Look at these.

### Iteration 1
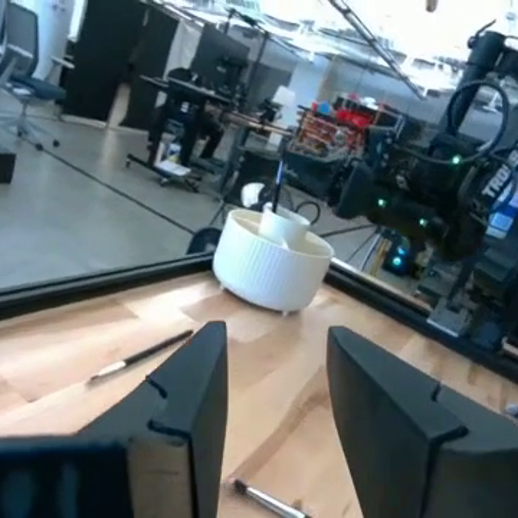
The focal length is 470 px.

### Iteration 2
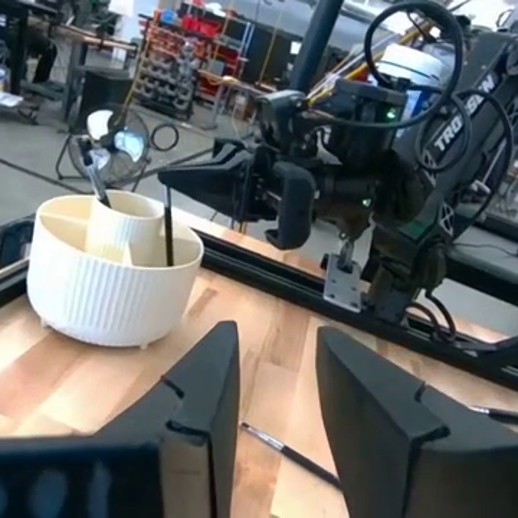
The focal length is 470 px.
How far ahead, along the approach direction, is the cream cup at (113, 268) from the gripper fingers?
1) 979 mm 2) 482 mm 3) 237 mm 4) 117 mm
3) 237 mm
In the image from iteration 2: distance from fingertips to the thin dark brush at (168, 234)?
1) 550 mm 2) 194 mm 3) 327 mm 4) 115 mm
3) 327 mm
